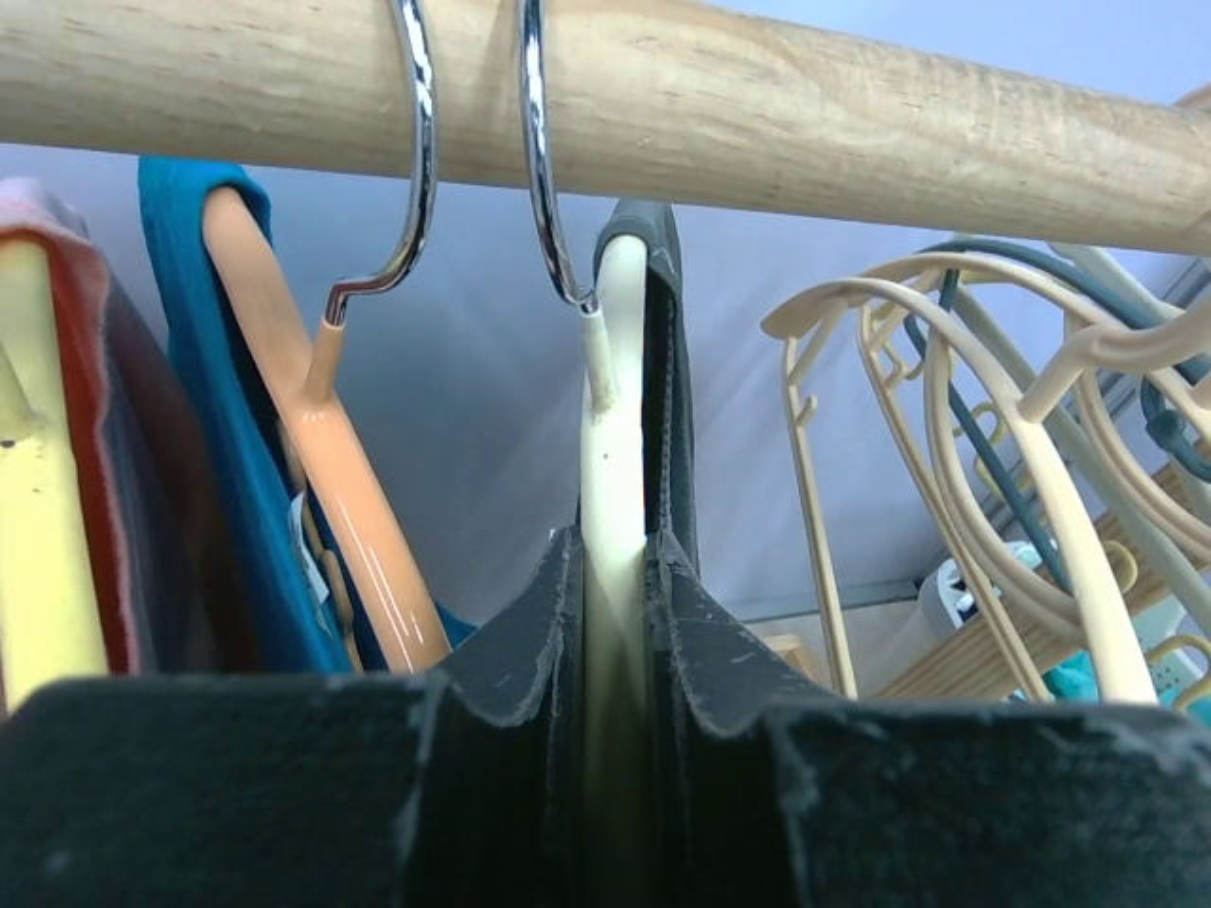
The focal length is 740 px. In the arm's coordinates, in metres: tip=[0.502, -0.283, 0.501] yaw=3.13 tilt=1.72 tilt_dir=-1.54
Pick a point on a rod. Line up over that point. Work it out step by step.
Rod: pixel (684, 103)
Spot straight below the gripper: (619, 550)
Gap right in the picture ≈ -0.012 m (measured in the arm's xy plane; from this camera angle, the point appears right of the landing spot)
Gap up in the picture ≈ 0.006 m
Picture right, in the arm's axes = (cos(yaw), sin(yaw)) = (cos(3.13), sin(3.13)) = (-1.000, 0.012)
Picture up, in the arm's axes = (-sin(yaw), cos(yaw)) = (-0.012, -1.000)
Move = gap right × picture right + gap up × picture up = -0.012 × (-1.000, 0.012) + 0.006 × (-0.012, -1.000) = (0.012, -0.006) m
Target = tip + move = (0.502, -0.283) + (0.012, -0.006) = (0.514, -0.289) m
Length of the move = √(0.012² + (-0.006)²) = 0.013 m
Lined up before moving (within 0.02 m)? 0.013 < 0.02, so yes
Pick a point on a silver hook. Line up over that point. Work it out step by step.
Silver hook: pixel (426, 103)
Spot straight below the gripper: (619, 550)
Gap right in the picture ≈ -0.044 m
Gap up in the picture ≈ -0.008 m (measured in the arm's xy plane; from this camera angle, the point appears above the landing spot)
Picture right, in the arm's axes = (cos(yaw), sin(yaw)) = (cos(3.13), sin(3.13)) = (-1.000, 0.012)
Picture up, in the arm's axes = (-sin(yaw), cos(yaw)) = (-0.012, -1.000)
Move = gap right × picture right + gap up × picture up = -0.044 × (-1.000, 0.012) + (-0.008) × (-0.012, -1.000) = (0.044, 0.007) m
Target = tip + move = (0.502, -0.283) + (0.044, 0.007) = (0.546, -0.276) m
Length of the move = √(0.044² + 0.007²) = 0.045 m
Lined up before moving (within 0.02 m)? 0.045 ≥ 0.02, so no
